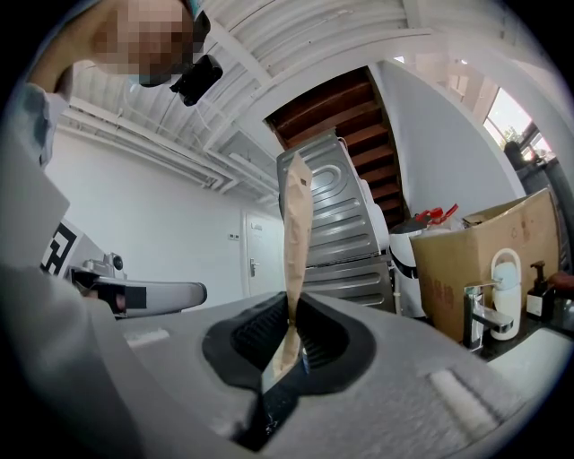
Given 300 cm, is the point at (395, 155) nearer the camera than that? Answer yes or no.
yes
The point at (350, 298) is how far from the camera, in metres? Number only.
0.548
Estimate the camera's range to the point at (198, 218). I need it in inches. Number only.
69.3
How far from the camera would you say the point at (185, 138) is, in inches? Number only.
55.0
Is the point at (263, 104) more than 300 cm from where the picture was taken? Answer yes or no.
no
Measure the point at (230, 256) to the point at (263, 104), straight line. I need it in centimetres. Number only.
207.2
